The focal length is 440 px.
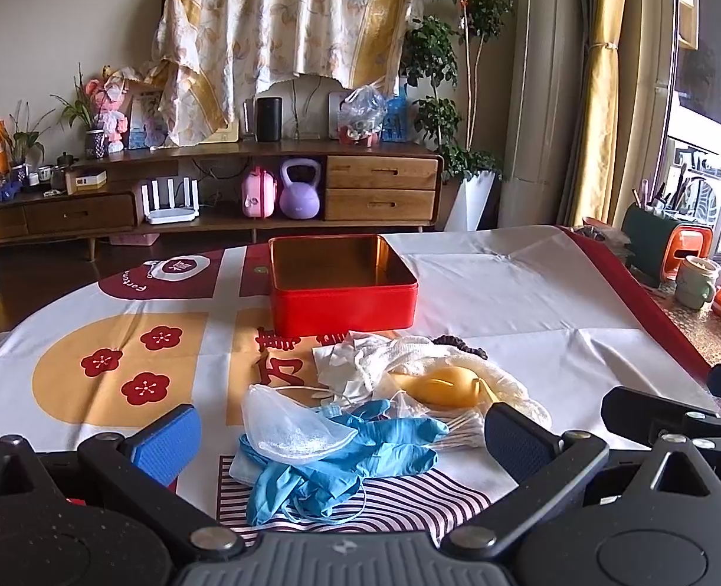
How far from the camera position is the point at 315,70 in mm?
1782

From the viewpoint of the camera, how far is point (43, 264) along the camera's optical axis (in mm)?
1726

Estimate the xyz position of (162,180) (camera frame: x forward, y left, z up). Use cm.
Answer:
(181.3, 89.1, 51.5)

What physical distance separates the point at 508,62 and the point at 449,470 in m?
2.08

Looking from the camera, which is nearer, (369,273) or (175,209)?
(369,273)

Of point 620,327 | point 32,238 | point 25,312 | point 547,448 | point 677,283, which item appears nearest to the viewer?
point 547,448

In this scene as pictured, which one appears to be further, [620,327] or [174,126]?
[174,126]

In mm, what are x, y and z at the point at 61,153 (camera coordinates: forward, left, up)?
(1772, 1500, 718)

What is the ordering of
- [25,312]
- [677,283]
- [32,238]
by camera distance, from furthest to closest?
[32,238] → [25,312] → [677,283]

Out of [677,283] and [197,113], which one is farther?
[197,113]

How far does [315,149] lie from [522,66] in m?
1.05

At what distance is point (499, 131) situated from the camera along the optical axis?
202.2 cm

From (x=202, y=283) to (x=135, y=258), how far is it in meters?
1.44

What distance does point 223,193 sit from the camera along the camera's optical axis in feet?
6.74

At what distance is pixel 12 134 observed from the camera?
1.65 meters

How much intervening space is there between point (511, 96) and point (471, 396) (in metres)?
1.96

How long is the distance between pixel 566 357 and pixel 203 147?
5.745ft

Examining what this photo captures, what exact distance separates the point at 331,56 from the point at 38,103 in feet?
4.88

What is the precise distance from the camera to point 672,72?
1.39 metres

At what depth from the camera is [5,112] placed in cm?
158.5

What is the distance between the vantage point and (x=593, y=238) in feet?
2.55

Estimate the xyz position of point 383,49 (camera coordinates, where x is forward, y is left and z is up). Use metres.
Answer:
(1.805, -0.115, 1.116)

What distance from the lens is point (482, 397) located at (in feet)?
1.31
